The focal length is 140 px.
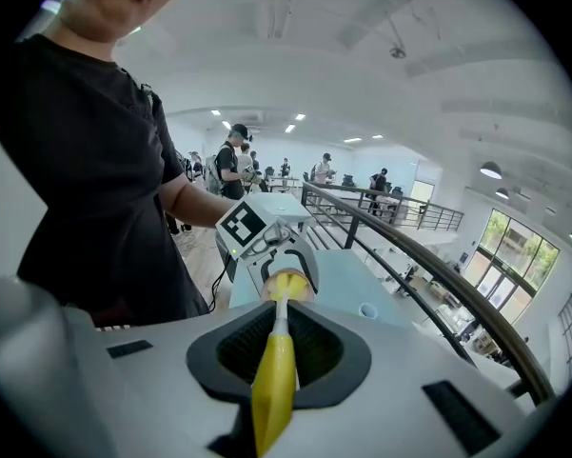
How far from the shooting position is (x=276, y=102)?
5.815ft

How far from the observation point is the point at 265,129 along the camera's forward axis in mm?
5424

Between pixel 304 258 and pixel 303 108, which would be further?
pixel 303 108

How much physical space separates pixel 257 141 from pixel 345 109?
15.152 feet

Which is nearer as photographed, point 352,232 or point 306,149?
point 352,232

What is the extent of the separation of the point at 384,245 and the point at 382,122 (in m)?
2.761

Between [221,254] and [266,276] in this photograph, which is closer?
[266,276]

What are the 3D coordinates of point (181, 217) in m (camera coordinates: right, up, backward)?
(-0.290, 0.032, -0.343)

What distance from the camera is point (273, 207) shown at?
179.6 cm

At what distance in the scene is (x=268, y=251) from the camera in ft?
0.794

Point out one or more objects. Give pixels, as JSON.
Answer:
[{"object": "brush", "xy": [274, 384]}]

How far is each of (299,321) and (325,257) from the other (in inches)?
33.56

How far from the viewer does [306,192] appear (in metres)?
2.343

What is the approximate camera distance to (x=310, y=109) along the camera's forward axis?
190.9 centimetres

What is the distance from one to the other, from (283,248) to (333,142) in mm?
7178

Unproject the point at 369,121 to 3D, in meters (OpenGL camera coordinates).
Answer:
(1.574, 2.006, -2.099)

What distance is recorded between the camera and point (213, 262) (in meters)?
1.873

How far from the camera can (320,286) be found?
0.676 metres
